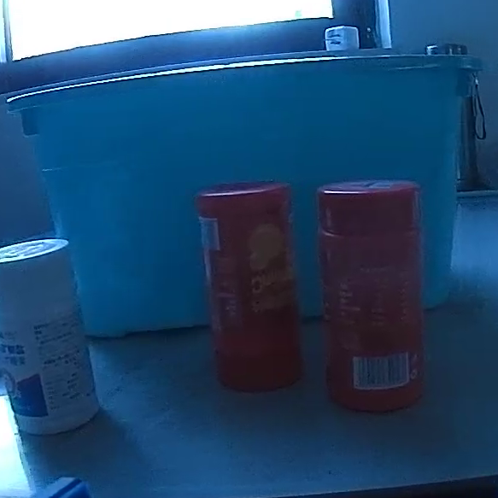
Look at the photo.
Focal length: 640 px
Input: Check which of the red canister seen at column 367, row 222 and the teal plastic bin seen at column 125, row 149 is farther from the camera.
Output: the teal plastic bin
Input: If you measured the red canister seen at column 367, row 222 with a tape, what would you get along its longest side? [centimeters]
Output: 10.8 cm
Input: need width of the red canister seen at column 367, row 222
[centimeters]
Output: 4.6 cm
